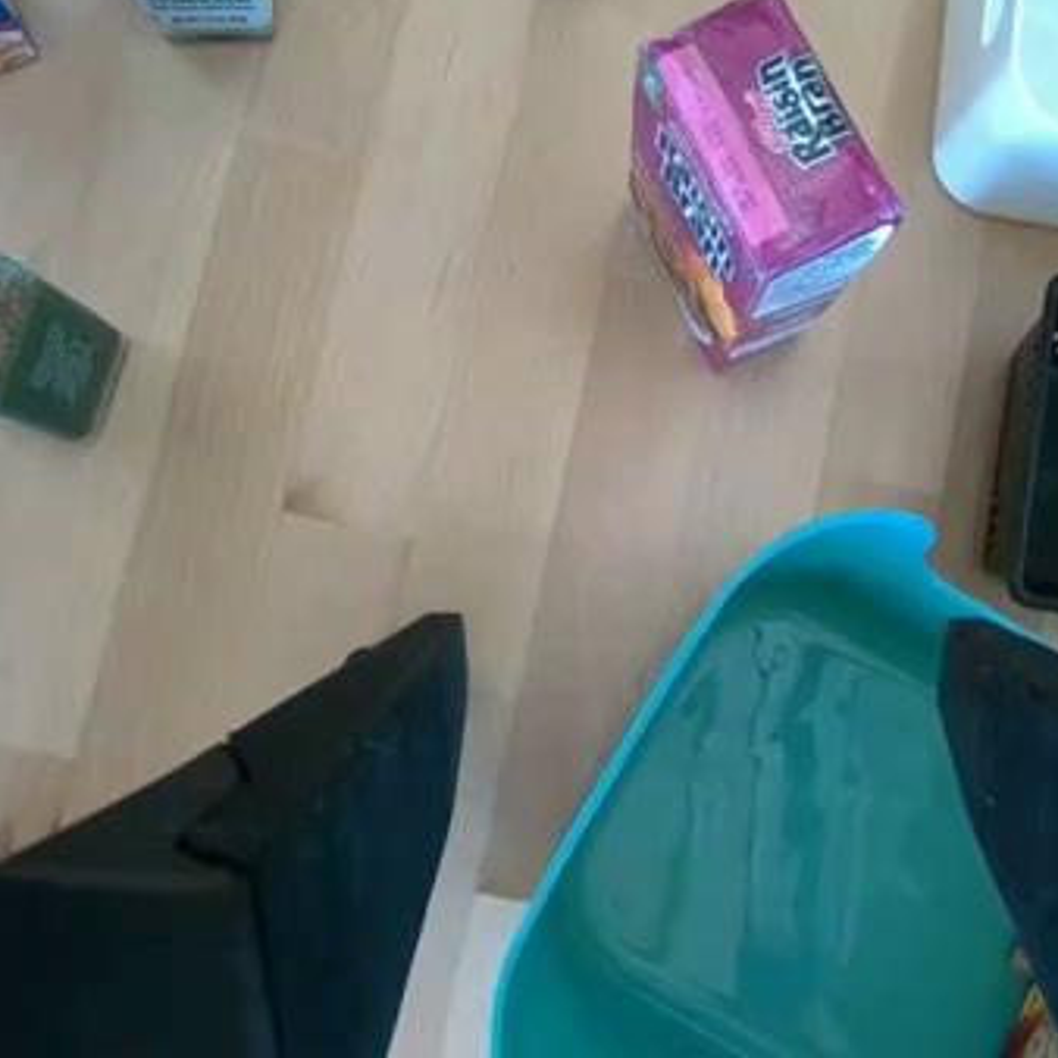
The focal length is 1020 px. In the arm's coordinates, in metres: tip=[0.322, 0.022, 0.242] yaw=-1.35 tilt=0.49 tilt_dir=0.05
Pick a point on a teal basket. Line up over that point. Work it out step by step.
Teal basket: pixel (780, 777)
Where the gripper would land: (582, 635)
Offset right in the image ≈ 0.070 m
Offset up in the image ≈ -0.050 m
Image right, in the arm's axes = (cos(yaw), sin(yaw)) = (cos(-1.35), sin(-1.35)) = (0.219, -0.976)
Image up, in the arm's axes = (-sin(yaw), cos(yaw)) = (0.976, 0.219)
Move = offset right · image right + offset up · image up = 0.070 · (0.219, -0.976) + (-0.050) · (0.976, 0.219) = (-0.033, -0.079) m
New position = tip + move = (0.322, 0.022) + (-0.033, -0.079) = (0.289, -0.057) m
Distance to move = √((-0.033)² + (-0.079)²) = 0.086 m
Lined up before the move (within 0.02 m)? 0.086 ≥ 0.02, so no
